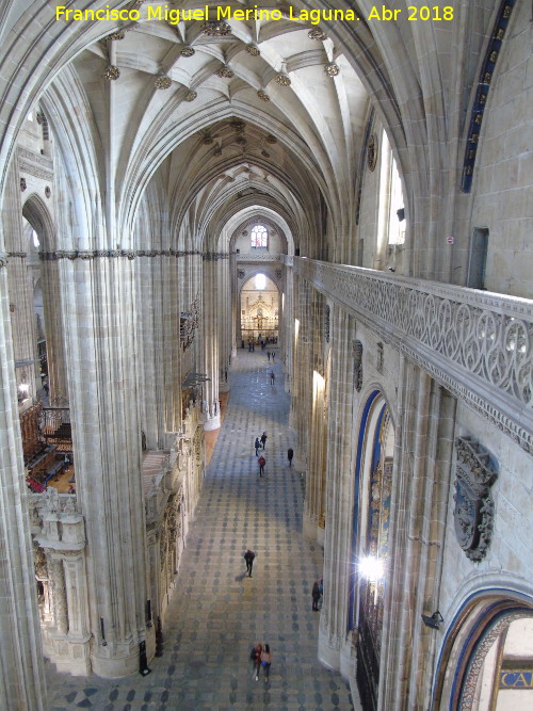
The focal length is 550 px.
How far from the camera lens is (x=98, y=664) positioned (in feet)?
39.0

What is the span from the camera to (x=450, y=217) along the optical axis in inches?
222

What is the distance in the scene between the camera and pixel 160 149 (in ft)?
40.4

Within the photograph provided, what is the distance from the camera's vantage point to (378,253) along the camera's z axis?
9891 mm

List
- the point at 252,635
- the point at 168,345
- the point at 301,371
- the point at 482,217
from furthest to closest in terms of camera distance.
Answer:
the point at 301,371, the point at 168,345, the point at 252,635, the point at 482,217

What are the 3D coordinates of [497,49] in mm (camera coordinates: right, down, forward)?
(2074, -2749, 4898)

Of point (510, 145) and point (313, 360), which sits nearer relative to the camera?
point (510, 145)

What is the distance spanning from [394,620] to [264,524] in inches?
488

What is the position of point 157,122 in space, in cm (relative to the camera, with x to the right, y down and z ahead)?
(-233, -498, 1162)

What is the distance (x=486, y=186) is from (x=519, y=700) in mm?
5836

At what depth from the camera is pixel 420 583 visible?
6109 millimetres

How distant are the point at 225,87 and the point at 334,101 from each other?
9.81ft

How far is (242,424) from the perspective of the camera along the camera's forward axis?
27.8 metres

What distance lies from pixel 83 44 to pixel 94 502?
8352mm

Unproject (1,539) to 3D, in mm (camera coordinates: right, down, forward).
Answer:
(-3208, 2233, 6602)

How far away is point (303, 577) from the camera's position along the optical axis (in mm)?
15766

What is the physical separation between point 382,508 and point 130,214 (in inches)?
308

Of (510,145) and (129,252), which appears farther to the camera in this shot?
(129,252)

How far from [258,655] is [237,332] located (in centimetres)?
3651

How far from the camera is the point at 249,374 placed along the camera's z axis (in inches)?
1508

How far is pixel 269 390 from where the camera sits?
34.1 metres

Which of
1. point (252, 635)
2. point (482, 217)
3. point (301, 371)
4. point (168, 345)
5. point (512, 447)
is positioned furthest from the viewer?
point (301, 371)

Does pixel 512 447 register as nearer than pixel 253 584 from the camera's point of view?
Yes
